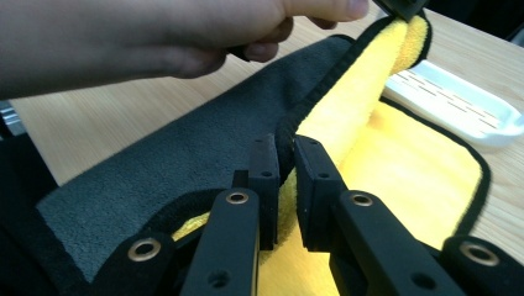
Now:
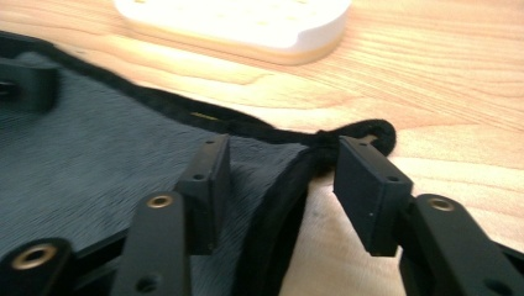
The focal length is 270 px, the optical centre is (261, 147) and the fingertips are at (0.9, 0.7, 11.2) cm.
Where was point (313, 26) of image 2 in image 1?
[502, 133]
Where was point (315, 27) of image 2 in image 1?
[503, 135]
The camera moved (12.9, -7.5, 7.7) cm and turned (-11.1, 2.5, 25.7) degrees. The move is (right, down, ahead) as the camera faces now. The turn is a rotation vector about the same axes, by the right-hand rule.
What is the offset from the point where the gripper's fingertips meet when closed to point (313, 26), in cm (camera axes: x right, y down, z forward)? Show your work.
Same point in image 1: (502, 133)
Lens distortion: small
Without the rotation = (502, 133) rotated by (11.1, -2.5, -25.7) degrees = (455, -23)
Parallax in x = 455 - 313 = 142 px
Pixels from centre = 455 - 261 = 194 px
Depth = (focal length · move right - pixels from centre · move ahead) / parallax = (270 · 12.9 - 194 · 7.7) / 142 = (3483 - 1493.8) / 142 = 1989.2 / 142 = 14.0 cm
Right of the camera = (x - centre x) · depth / focal length = (313 - 261) · 14.0 / 270 = 2.7 cm
Down from the camera = (y - centre y) · depth / focal length = (26 - 147) · 14.0 / 270 = -6.3 cm
From the fingertips = (right, down, depth) - fingertips = (2.7, -6.3, 14.0) - (0.9, 0.7, 11.2) = (1.8, -7.0, 2.8) cm
Between the fingers? no
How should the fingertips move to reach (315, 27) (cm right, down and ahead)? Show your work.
Same point in image 1: (503, 135)
Lens distortion: small
Without the rotation = (503, 135) rotated by (11.1, -2.5, -25.7) degrees = (457, -21)
Parallax in x = 457 - 315 = 142 px
Pixels from centre = 457 - 261 = 196 px
Depth = (focal length · move right - pixels from centre · move ahead) / parallax = (270 · 12.9 - 196 · 7.7) / 142 = (3483 - 1509.2) / 142 = 1973.8 / 142 = 13.9 cm
Right of the camera = (x - centre x) · depth / focal length = (315 - 261) · 13.9 / 270 = 2.8 cm
Down from the camera = (y - centre y) · depth / focal length = (27 - 147) · 13.9 / 270 = -6.2 cm
From the fingertips = (right, down, depth) - fingertips = (2.8, -6.2, 13.9) - (0.9, 0.7, 11.2) = (1.9, -6.9, 2.7) cm
Between the fingers? no
